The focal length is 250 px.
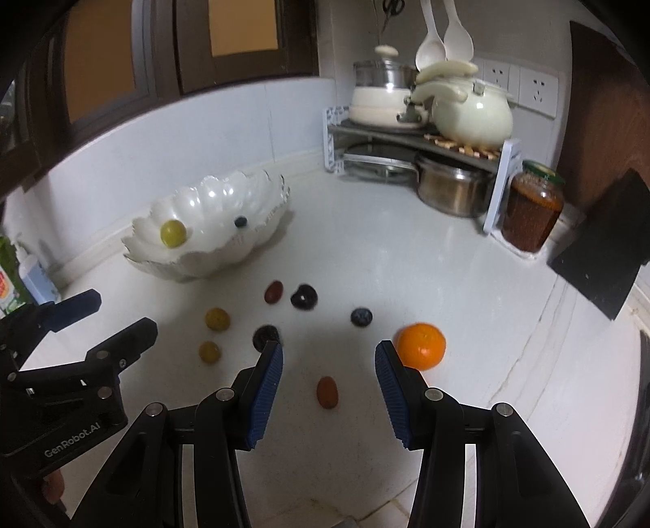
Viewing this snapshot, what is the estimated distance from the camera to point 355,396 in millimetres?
197

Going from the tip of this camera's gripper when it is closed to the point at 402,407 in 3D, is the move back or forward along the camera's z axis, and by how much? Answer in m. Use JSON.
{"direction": "back", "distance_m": 0.055}

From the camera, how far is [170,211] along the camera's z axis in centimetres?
40.0

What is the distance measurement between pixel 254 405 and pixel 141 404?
218 mm

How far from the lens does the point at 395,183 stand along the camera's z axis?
529mm

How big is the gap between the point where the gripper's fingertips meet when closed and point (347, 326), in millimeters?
126

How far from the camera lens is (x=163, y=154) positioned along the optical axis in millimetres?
373

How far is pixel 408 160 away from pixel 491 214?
0.254 meters

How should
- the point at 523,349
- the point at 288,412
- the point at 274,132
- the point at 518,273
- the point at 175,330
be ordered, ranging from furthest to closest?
the point at 274,132
the point at 518,273
the point at 175,330
the point at 523,349
the point at 288,412

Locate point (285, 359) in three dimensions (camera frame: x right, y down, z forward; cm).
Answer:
(-4.1, 7.6, 22.8)

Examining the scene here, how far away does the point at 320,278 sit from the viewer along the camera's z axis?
30.7 centimetres

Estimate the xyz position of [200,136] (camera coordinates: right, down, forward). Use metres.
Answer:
(-0.260, -0.291, 0.401)

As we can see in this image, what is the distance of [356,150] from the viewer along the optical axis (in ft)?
1.882

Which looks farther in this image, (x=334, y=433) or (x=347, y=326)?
(x=347, y=326)

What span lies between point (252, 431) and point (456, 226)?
1.424 ft

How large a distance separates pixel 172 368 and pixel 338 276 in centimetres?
22.2

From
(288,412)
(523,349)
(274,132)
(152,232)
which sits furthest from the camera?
(274,132)

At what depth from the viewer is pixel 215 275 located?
32.3cm

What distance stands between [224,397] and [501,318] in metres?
0.296

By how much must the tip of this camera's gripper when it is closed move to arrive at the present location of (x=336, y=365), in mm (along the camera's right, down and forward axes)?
(7, 43, 92)

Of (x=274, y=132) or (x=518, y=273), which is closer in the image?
(x=518, y=273)

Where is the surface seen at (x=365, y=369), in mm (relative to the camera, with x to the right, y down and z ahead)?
(34, 82, 217)

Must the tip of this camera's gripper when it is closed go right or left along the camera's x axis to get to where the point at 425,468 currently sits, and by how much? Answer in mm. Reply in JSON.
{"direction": "right", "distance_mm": 24}

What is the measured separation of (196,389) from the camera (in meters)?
0.201

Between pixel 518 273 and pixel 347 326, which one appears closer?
pixel 347 326

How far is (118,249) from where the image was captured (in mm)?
394

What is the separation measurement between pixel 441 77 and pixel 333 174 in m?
0.350
